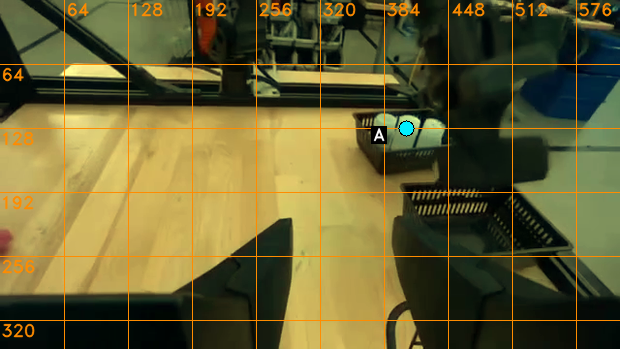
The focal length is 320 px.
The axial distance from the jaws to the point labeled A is 39.2 centimeters.
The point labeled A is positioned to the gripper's right.
